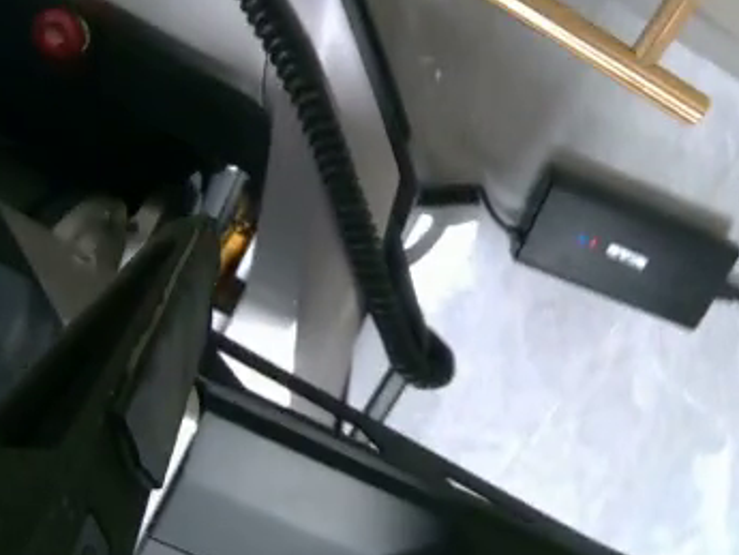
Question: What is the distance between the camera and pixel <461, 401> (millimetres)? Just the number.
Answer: 813

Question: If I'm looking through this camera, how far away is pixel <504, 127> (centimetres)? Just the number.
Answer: 68.3

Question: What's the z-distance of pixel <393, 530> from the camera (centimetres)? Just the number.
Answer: 28.7

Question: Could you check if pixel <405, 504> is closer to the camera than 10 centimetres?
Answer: No

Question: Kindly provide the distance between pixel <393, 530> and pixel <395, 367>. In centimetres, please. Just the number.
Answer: 23.3

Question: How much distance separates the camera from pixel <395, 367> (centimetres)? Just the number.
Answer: 51.7

